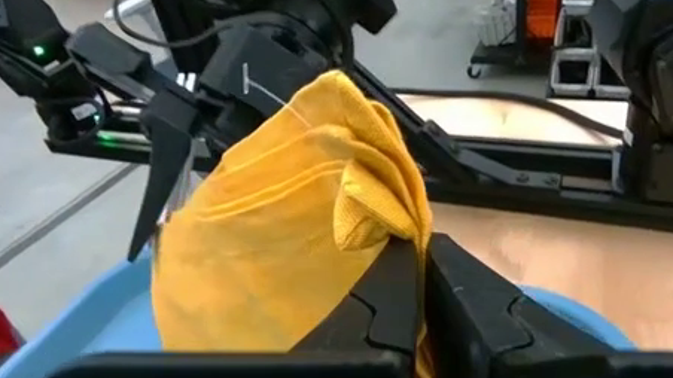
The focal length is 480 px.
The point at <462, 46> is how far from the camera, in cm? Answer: That's 273.7 centimetres.
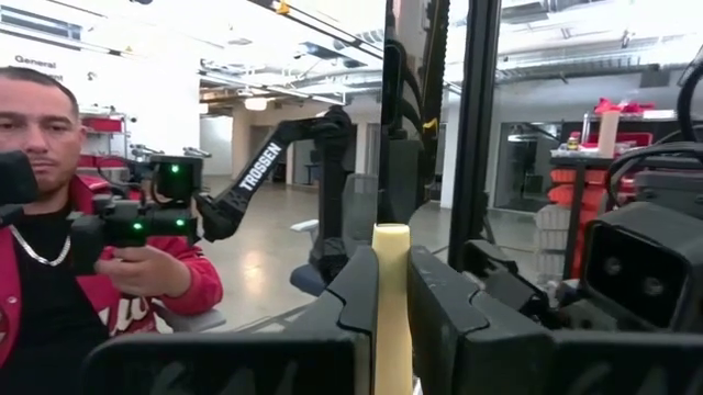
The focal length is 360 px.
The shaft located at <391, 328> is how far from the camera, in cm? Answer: That's 9.9 centimetres.
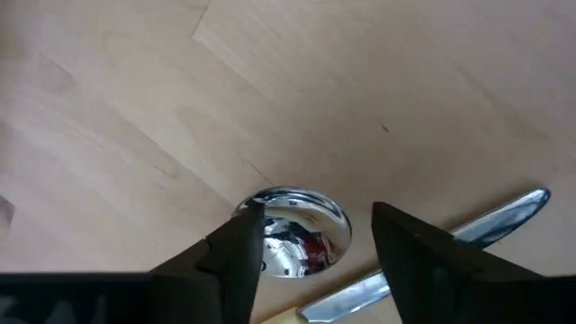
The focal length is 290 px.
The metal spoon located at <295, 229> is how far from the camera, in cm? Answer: That's 11.4 centimetres.
